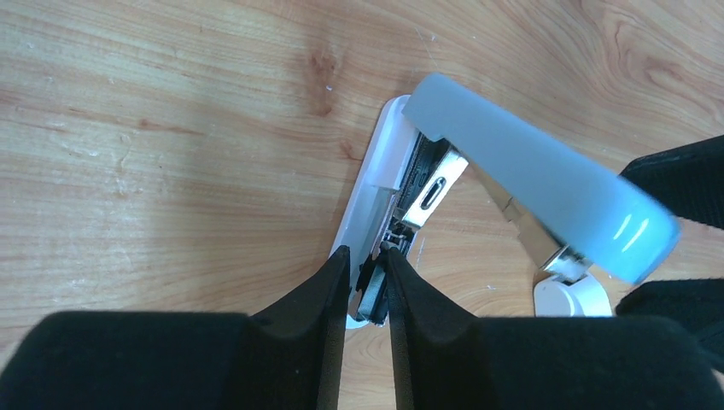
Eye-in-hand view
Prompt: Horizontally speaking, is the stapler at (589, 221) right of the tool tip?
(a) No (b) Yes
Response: (b)

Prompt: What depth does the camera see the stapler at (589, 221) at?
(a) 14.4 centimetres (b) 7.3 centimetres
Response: (b)

